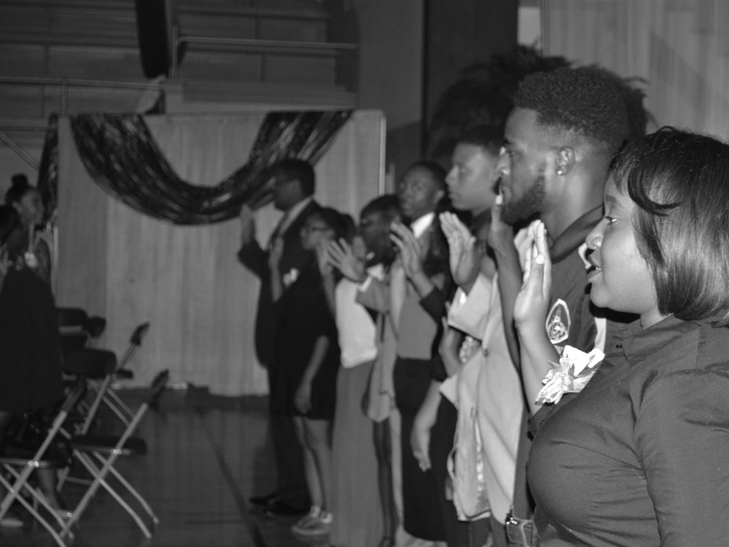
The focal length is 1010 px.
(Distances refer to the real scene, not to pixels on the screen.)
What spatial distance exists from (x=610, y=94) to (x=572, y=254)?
447 millimetres

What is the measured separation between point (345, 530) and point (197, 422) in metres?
3.75

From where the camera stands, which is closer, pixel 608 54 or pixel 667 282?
pixel 667 282

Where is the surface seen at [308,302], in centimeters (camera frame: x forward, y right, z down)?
(502, -28, 15)

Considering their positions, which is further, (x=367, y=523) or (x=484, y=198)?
(x=367, y=523)

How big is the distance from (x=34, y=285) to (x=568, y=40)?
2828mm

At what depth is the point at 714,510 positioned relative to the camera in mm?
1185

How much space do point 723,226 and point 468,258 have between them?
1.55 meters

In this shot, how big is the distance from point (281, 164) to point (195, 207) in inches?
140

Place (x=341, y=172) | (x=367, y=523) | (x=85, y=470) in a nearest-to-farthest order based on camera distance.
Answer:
(x=367, y=523), (x=85, y=470), (x=341, y=172)

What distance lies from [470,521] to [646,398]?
5.44 feet

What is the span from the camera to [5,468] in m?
4.85

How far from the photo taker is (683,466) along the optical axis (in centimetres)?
120

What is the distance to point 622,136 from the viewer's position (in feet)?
7.80

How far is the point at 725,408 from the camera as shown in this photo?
1.23 metres

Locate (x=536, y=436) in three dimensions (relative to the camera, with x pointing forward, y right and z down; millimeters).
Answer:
(1429, 244, 231)

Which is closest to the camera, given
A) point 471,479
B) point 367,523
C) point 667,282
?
point 667,282

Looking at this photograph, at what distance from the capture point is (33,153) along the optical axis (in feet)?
35.5

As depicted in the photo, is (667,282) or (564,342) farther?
(564,342)

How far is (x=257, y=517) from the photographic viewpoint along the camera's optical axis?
5.19 meters

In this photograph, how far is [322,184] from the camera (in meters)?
9.00

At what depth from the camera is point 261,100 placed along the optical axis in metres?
10.7

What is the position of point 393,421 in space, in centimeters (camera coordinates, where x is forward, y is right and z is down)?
(399, 11, 58)
